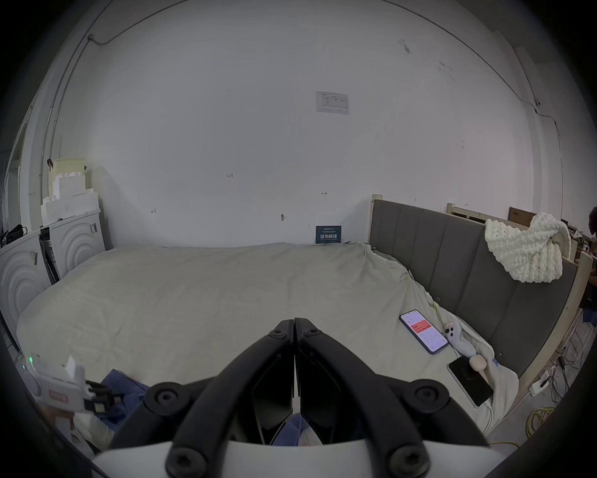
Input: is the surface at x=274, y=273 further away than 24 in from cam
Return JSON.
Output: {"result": true}
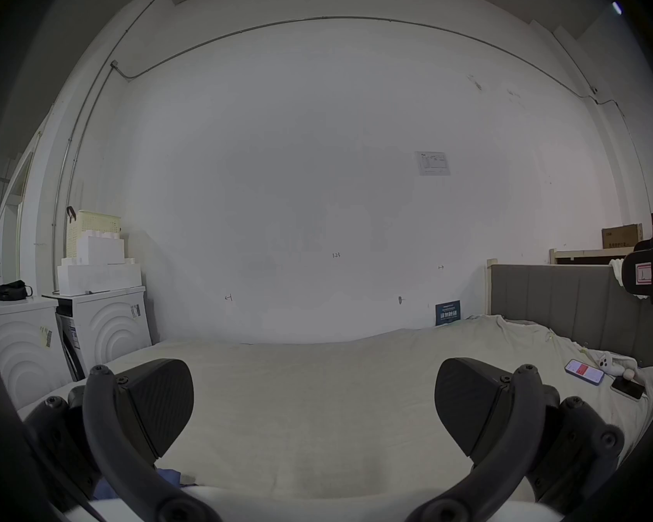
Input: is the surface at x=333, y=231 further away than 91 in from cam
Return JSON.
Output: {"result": false}
